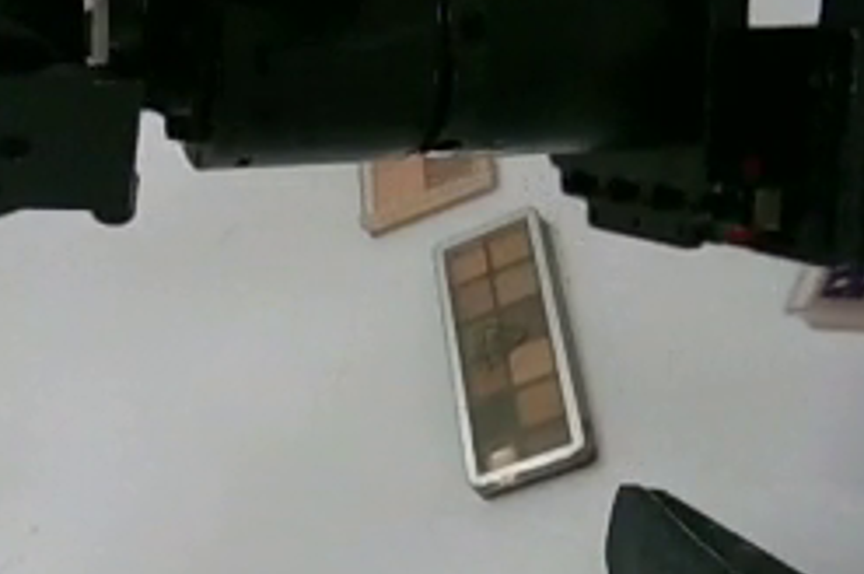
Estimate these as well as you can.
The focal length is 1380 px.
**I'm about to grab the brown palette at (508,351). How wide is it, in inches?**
Roughly 2.1 inches.

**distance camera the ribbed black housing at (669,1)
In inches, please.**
Roughly 11.2 inches.

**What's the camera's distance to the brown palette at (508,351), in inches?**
Roughly 23.0 inches.

